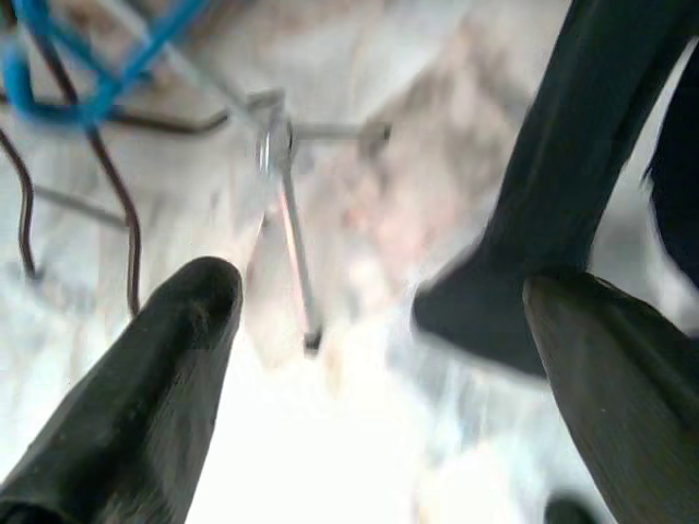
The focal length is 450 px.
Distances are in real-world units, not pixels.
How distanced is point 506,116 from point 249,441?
2.473 feet

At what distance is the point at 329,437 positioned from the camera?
720 mm

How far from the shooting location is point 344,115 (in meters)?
0.958

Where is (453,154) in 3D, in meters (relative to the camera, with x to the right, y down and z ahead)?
(0.190, -0.202, 0.840)

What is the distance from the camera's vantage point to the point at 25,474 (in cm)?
6.3

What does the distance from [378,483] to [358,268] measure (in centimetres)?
35.7

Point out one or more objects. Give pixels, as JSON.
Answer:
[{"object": "blue hanger", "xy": [87, 64]}]

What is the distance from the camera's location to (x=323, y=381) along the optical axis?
75.6 centimetres

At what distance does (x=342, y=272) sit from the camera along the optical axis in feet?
2.687

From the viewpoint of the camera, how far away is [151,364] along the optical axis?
0.064m

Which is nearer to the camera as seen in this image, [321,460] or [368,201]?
[321,460]

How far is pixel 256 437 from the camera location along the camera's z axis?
757 millimetres

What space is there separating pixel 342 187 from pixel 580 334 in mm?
829

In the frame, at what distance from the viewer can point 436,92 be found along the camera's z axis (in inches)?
35.68

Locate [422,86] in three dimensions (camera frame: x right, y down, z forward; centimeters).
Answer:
(14.2, -36.3, 92.2)

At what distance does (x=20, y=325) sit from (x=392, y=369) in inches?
35.03

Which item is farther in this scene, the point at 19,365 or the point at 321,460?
the point at 19,365

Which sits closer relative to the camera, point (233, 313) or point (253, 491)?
point (233, 313)
